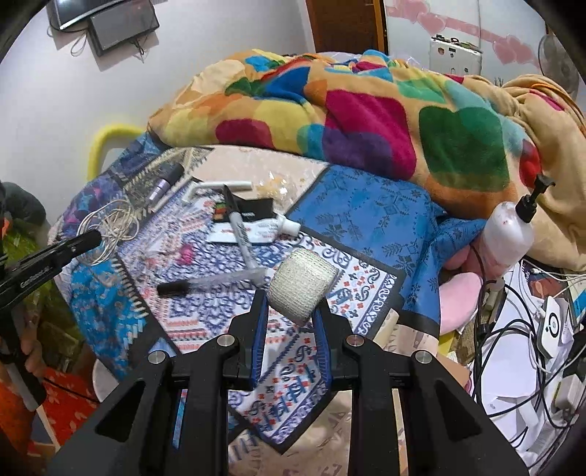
Q1. Does the white gauze roll fit in 0.04 m of space side to side?
A1. Yes.

Q2. i need the depth for the white gauze roll
(in m)
A2. Relative to the camera, the white gauze roll sits at a depth of 0.104 m.

